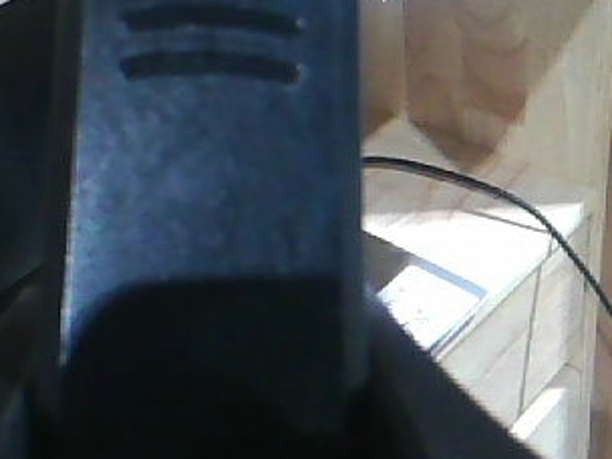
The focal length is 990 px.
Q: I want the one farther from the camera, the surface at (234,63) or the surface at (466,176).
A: The surface at (466,176)
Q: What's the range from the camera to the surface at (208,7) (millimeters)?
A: Around 98mm
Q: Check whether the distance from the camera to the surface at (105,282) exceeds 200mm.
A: No
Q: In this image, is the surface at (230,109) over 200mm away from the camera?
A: No
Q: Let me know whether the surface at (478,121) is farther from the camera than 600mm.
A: Yes
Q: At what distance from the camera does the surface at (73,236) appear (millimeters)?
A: Around 96mm
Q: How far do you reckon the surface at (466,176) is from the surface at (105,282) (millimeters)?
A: Around 674mm
